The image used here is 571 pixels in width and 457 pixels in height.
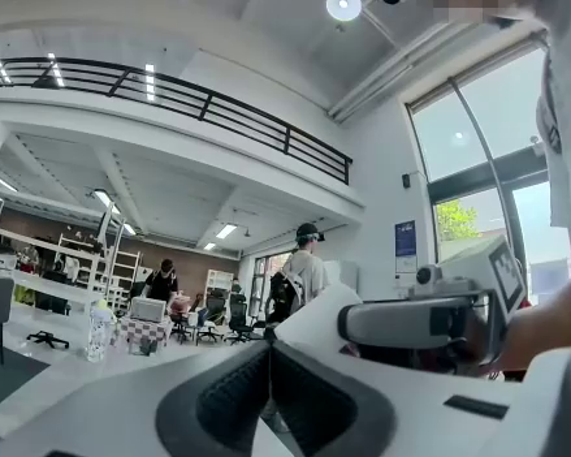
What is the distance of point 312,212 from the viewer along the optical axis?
3.69 m

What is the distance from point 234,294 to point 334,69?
562.6 centimetres

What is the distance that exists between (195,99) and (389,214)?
313.2cm

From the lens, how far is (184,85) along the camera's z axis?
221.6 centimetres

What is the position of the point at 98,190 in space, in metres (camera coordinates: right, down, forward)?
(-3.034, -0.692, 2.412)

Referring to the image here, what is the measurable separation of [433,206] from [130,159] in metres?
4.25

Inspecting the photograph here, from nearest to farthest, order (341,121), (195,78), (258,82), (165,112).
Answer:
(165,112)
(195,78)
(258,82)
(341,121)

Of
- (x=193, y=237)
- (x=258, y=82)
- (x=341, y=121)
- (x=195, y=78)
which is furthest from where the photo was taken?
(x=193, y=237)

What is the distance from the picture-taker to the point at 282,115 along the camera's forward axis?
3192 millimetres

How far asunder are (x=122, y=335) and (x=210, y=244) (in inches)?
147.79

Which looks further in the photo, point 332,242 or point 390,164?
point 332,242

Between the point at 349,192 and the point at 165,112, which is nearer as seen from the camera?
the point at 165,112

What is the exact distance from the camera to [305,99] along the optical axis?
3613 millimetres

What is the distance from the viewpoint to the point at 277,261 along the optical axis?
5321mm

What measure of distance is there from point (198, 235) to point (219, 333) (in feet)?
9.22

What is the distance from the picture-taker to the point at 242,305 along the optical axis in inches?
181.19

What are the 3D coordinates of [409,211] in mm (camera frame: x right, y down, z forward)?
(1644, -244, 2428)

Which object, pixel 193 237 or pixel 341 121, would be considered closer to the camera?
pixel 341 121

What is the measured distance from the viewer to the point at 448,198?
7.292 ft

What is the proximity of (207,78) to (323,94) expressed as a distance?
7.554ft

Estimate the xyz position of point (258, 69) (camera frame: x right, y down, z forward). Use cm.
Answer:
(-44.5, -295.2, 311.9)

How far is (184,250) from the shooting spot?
211.42 inches

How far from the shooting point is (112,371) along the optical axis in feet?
1.43
